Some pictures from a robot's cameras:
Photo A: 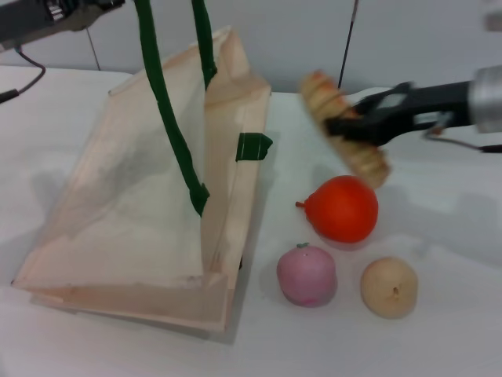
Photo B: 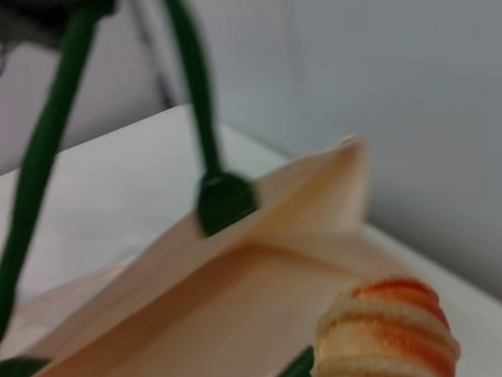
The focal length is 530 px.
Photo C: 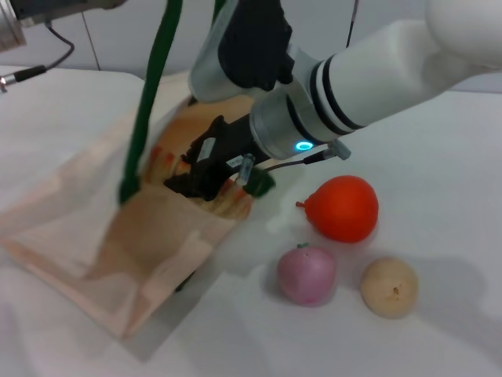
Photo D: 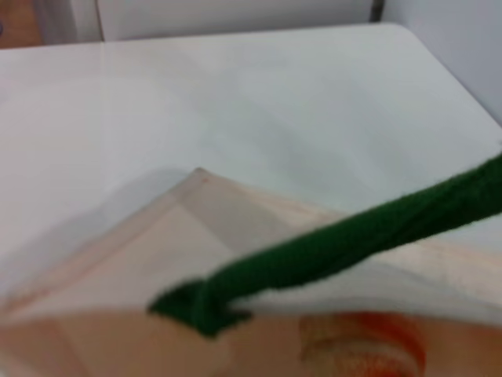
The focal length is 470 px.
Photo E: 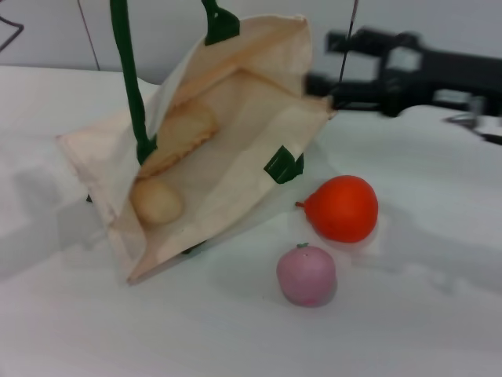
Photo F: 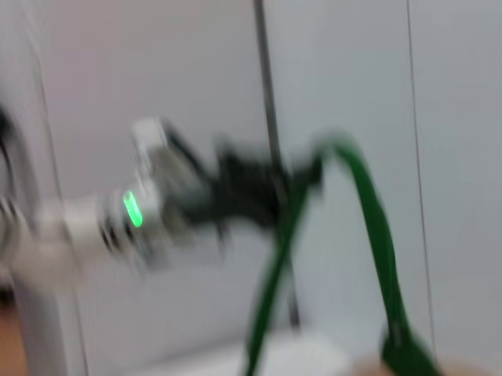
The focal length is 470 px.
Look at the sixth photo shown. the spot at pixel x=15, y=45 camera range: 70 centimeters
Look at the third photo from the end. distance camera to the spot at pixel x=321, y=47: 57 centimeters
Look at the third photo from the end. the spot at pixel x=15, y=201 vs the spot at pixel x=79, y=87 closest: the spot at pixel x=15, y=201
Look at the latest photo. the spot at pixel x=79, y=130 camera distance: 75 centimeters
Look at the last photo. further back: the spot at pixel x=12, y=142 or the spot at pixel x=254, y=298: the spot at pixel x=254, y=298
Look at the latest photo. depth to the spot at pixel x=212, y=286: 84 centimeters
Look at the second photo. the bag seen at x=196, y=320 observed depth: 43 centimeters
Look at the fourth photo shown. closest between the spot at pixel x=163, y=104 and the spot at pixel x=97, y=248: the spot at pixel x=97, y=248
